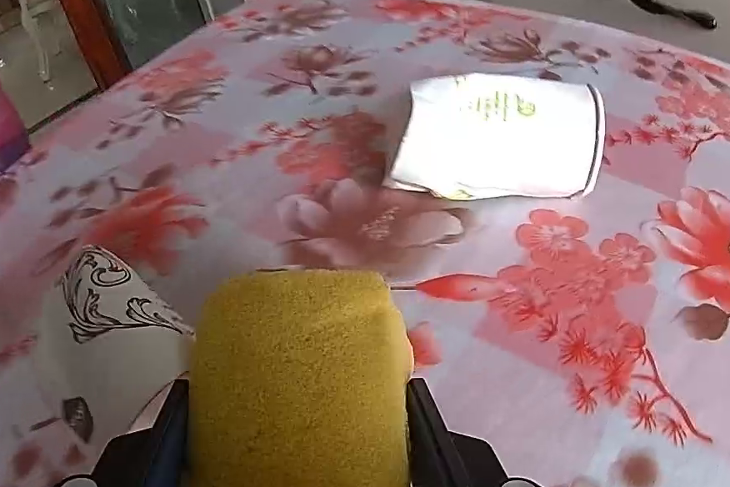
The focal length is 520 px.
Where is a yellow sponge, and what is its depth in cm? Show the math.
Pixel: (302, 358)
Opposite edges: (189, 410), (405, 419)
Size in the image = sqrt((405 - 189)^2 + (419 - 410)^2) = 216 px
Physical size: about 4.5 cm
Depth = focal length * physical size / size in the image = 520 * 4.5 / 216 = 10.8 cm
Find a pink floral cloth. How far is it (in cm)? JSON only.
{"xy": [728, 336], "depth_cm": 13.8}
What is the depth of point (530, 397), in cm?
14.8
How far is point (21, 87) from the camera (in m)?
2.361
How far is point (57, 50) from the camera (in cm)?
243.2
